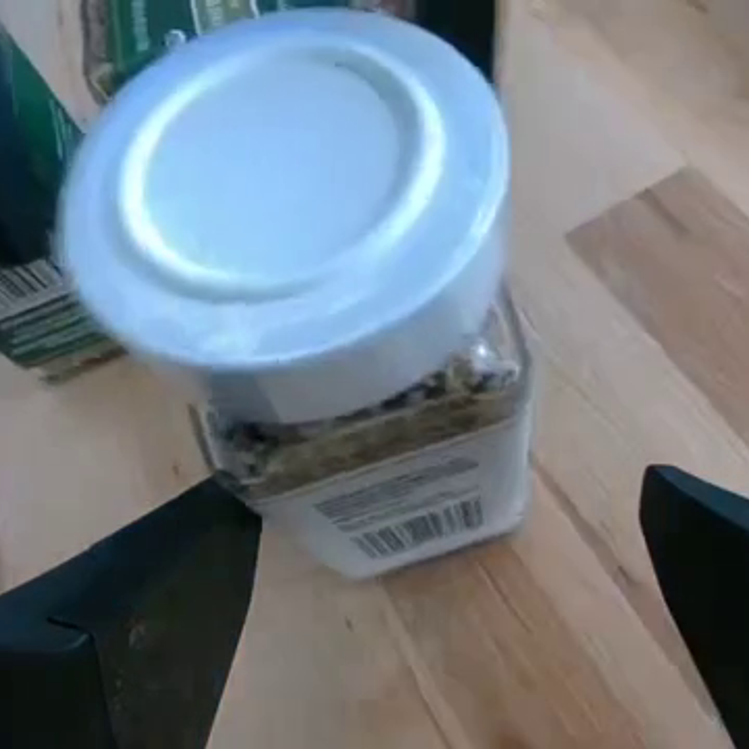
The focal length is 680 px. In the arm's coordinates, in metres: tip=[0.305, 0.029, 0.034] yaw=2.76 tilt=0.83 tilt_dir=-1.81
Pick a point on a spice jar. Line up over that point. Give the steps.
Spice jar: pixel (283, 217)
Spot straight below the gripper: (456, 493)
Offset right in the picture ≈ -0.011 m
Offset up in the picture ≈ 0.009 m
Picture right, in the arm's axes = (cos(yaw), sin(yaw)) = (cos(2.76), sin(2.76)) = (-0.928, 0.372)
Picture up, in the arm's axes = (-sin(yaw), cos(yaw)) = (-0.372, -0.928)
Move = offset right × picture right + offset up × picture up = -0.011 × (-0.928, 0.372) + 0.009 × (-0.372, -0.928) = (0.007, -0.012) m
New position = tip + move = (0.305, 0.029) + (0.007, -0.012) = (0.312, 0.017) m
Distance to move = √(0.007² + (-0.012)²) = 0.014 m
Already lined up (within 0.02 m)? 0.014 < 0.02, so yes
